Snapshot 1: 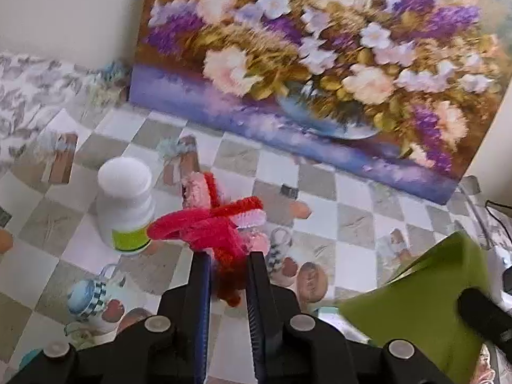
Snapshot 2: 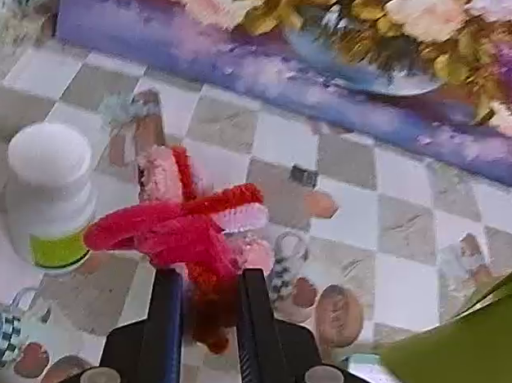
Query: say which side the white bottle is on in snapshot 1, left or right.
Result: left
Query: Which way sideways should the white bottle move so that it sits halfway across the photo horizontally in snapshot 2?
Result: right
